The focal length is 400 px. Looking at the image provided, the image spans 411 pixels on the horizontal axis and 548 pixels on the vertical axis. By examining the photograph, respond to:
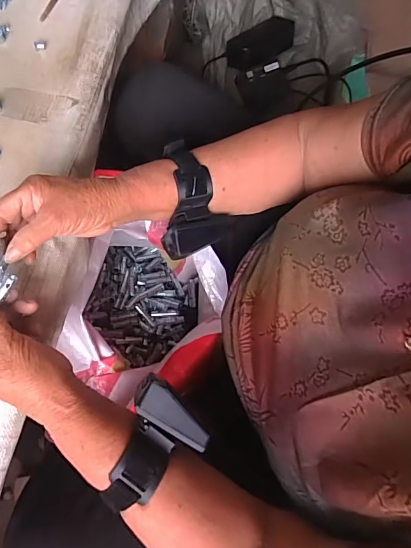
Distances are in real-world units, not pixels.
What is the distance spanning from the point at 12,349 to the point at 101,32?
0.386m

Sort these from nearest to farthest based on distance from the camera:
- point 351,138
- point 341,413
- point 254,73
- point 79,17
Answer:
1. point 341,413
2. point 351,138
3. point 79,17
4. point 254,73

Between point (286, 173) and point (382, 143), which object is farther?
point (286, 173)

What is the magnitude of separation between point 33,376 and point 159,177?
19.9cm

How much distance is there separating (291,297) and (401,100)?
0.169 meters

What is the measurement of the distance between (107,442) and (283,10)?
0.799m

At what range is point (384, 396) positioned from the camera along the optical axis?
277 mm

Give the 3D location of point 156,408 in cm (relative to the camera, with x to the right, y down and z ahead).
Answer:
(-4.3, 10.8, 34.3)

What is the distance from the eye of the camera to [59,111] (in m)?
0.424

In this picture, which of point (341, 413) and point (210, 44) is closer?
point (341, 413)

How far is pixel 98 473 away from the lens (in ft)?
1.062

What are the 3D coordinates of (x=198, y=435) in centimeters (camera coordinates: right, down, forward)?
(-0.9, 13.1, 35.5)

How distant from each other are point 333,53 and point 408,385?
70.4 centimetres

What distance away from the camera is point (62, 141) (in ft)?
1.367

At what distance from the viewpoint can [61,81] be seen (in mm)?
433

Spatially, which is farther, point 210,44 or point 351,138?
point 210,44

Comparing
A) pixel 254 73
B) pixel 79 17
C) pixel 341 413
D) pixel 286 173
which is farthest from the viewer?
pixel 254 73

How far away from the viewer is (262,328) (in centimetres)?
38.2

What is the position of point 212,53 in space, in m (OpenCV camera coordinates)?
(0.012, -0.421, 0.717)

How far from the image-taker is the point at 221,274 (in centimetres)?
50.9

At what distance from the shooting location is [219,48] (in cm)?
70.5

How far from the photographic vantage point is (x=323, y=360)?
322 mm

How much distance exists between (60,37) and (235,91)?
0.356m
